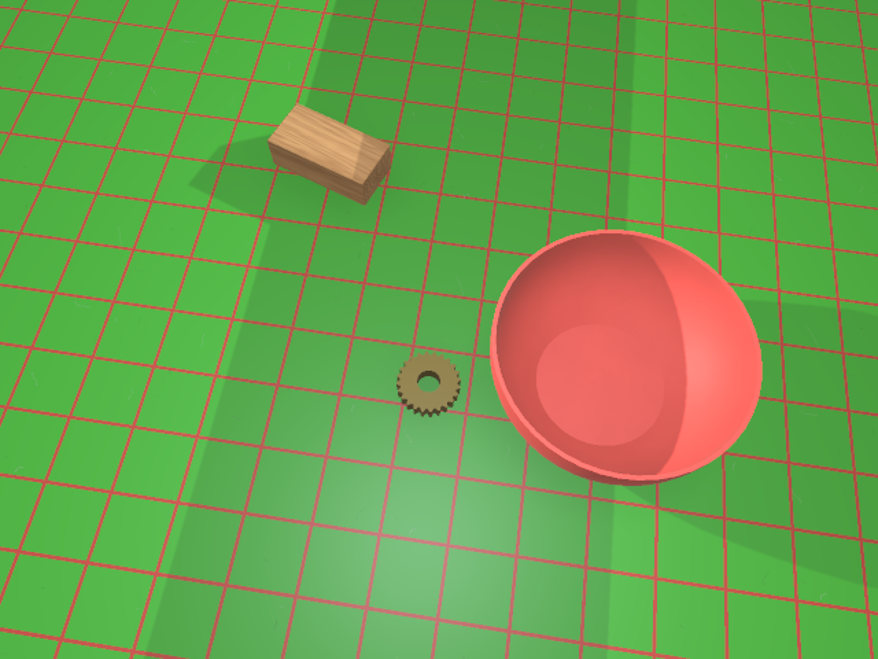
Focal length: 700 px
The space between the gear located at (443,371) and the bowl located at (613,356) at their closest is 1.3 inches.
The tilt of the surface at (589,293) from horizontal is 47 deg.
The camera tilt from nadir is 24 deg.
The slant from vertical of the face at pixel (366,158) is 90 deg.
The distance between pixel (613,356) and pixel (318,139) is 11.5 inches.
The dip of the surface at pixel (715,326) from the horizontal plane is 73 deg.
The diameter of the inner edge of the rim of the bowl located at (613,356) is 6.7 inches.
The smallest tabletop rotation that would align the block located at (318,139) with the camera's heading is 66 deg.
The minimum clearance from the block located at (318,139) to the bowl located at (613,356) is 6.1 inches.
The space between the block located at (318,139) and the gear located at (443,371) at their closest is 5.7 inches.
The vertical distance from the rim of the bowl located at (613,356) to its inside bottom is 2.9 inches.
